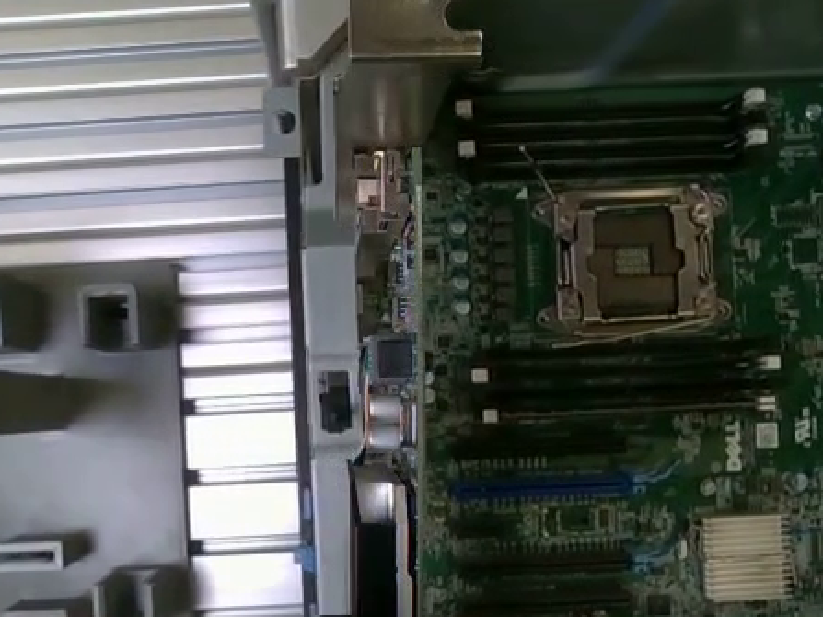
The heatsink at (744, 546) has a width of 4.6 centimeters.
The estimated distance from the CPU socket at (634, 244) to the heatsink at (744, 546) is 16.7 centimeters.
